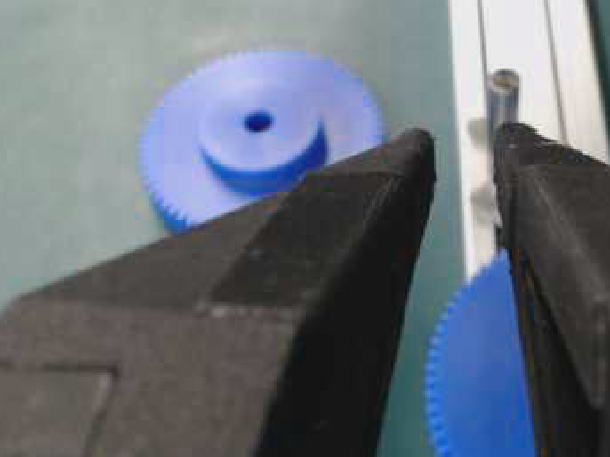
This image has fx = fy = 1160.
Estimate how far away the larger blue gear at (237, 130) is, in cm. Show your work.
Actual size ~ 9.7 cm
Edges: (143, 171), (359, 79)
Size in pixels = sqrt((359 - 143)**2 + (171 - 79)**2) = 235 px
Distance from the camera = focal length * actual size / size in pixels = 1160 * 9.7 / 235 = 47.9 cm
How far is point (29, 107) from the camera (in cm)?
50.0
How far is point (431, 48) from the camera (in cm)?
52.0
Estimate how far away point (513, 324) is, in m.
0.373
